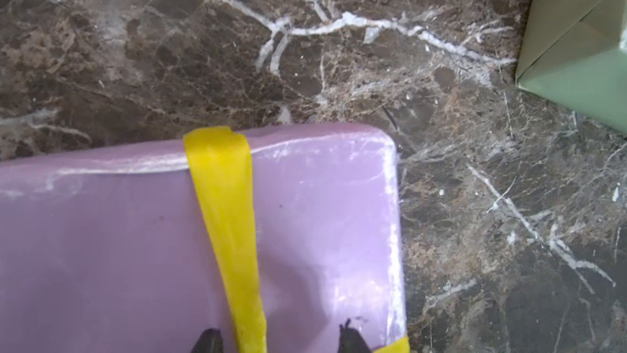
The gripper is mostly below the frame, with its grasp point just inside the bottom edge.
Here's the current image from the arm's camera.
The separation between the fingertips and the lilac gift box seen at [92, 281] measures 5.5 cm.
